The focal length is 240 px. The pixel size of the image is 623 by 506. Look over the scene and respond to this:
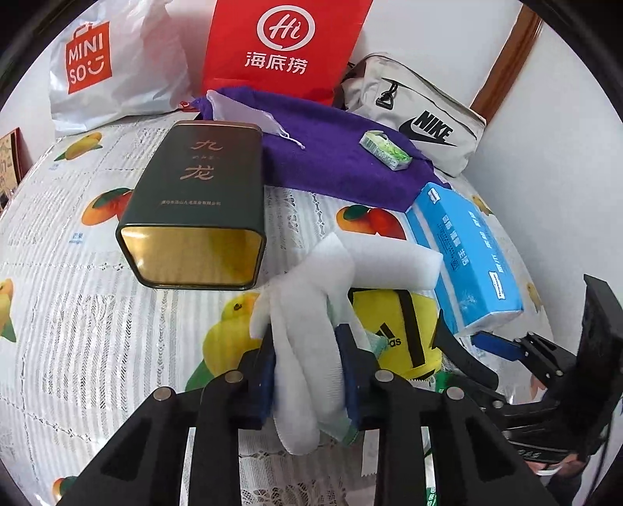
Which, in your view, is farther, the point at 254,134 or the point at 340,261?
the point at 254,134

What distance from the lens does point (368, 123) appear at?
0.35 m

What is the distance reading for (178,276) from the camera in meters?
0.13

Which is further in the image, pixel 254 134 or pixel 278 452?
pixel 254 134

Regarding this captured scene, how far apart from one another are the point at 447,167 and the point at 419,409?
0.53 m

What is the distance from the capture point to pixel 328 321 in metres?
0.10

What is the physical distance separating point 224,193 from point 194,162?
0.116 feet

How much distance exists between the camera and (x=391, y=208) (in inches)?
10.26

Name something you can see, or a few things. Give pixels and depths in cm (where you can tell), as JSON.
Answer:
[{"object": "worktop", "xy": [70, 311]}, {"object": "tin", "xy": [195, 202], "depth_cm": 10.4}]

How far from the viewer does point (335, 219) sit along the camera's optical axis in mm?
223

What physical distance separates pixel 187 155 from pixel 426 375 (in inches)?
8.32

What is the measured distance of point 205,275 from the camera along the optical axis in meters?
0.14

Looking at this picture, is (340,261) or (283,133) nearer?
(340,261)

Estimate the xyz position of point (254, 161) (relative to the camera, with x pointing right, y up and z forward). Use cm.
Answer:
(-3.3, 6.9, 13.7)

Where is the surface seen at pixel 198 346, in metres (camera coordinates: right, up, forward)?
(-0.065, -0.045, 0.127)

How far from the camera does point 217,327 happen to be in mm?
137

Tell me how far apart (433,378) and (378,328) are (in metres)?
0.07

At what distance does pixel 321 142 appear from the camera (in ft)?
0.99
